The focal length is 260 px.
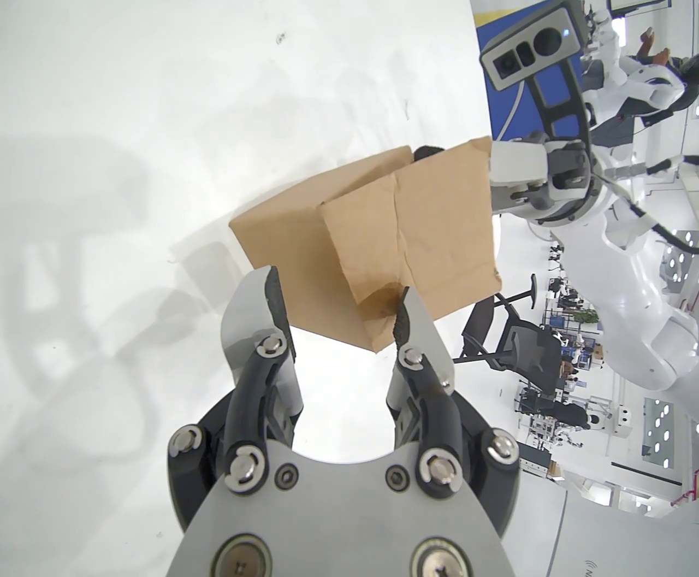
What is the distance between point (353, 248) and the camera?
0.107 metres

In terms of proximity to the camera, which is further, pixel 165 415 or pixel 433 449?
pixel 165 415

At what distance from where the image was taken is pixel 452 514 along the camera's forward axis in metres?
0.052

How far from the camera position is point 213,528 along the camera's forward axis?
49 millimetres

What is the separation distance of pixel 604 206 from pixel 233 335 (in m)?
0.317

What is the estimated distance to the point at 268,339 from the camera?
8.7 centimetres

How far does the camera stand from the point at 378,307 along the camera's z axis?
12.3 centimetres

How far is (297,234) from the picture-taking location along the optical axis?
0.115 meters

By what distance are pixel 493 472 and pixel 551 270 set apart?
26.063 feet

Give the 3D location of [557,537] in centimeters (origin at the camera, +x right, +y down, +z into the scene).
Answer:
(28.4, 31.5, 30.0)

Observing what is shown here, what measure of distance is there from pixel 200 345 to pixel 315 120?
175mm

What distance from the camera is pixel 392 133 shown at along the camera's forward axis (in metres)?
0.260

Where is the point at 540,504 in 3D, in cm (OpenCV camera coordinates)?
(28.3, 29.3, 33.8)

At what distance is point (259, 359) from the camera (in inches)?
3.19

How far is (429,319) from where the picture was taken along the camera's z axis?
0.345 feet

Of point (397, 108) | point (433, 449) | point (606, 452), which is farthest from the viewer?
point (606, 452)

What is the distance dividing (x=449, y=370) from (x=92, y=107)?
0.180 m

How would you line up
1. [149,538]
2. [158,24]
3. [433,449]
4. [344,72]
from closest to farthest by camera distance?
[433,449], [158,24], [149,538], [344,72]

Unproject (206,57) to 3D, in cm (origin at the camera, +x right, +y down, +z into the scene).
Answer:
(-7.2, -12.8, 13.2)

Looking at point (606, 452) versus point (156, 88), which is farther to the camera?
point (606, 452)

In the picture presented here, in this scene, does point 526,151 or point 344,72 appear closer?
point 526,151

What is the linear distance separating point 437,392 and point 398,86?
304 millimetres

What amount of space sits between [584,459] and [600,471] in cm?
37.0
